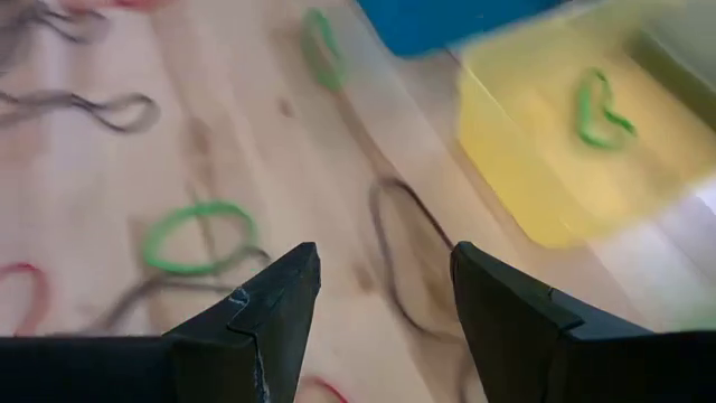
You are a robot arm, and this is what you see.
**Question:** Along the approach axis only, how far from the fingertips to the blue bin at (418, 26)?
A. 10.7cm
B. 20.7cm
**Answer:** B.

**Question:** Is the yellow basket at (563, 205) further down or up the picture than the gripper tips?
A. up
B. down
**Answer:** A.

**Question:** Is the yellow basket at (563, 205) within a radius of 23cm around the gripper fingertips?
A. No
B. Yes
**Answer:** B.

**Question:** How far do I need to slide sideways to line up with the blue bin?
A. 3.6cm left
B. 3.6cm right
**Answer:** B.

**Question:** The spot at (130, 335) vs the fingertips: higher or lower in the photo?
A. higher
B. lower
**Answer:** B.

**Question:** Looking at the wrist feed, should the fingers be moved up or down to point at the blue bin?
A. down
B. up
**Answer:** B.

